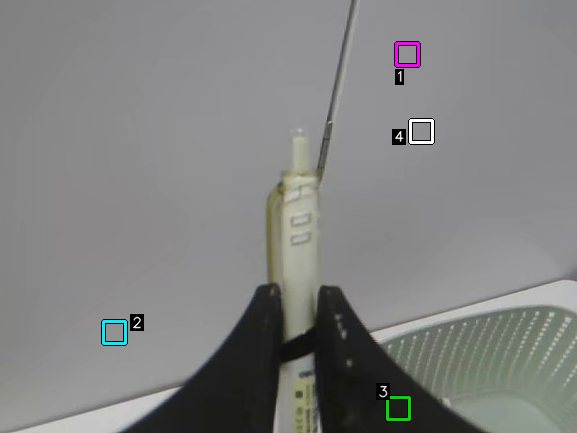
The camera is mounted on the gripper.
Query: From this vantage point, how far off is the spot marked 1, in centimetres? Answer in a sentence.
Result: In this image, the depth of the spot marked 1 is roughly 27.7 cm.
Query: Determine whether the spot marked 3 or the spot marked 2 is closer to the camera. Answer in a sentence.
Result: In this photo, of the spot marked 3 and the spot marked 2, the one closer to the camera is the spot marked 3.
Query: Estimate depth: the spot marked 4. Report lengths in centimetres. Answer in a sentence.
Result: The distance from the camera to the spot marked 4 is 31.7 cm.
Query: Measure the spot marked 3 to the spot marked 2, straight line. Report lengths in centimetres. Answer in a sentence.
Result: As the crow flies, the spot marked 3 to the spot marked 2 is 27.9 cm.
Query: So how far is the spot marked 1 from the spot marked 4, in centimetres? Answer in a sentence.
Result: The distance separating the spot marked 1 and the spot marked 4 is roughly 6.1 cm.
